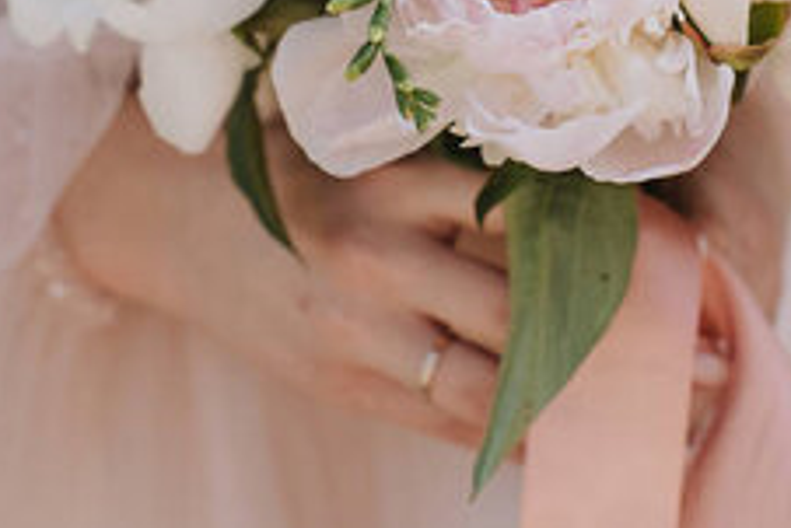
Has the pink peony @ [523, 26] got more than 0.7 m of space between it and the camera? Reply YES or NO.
YES

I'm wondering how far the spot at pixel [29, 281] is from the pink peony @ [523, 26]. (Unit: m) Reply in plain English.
About 0.36 m, straight-line.

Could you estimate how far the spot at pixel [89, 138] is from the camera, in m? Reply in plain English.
Somewhere near 1.42 m.

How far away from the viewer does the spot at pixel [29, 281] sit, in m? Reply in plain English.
It's roughly 1.47 m from the lens.

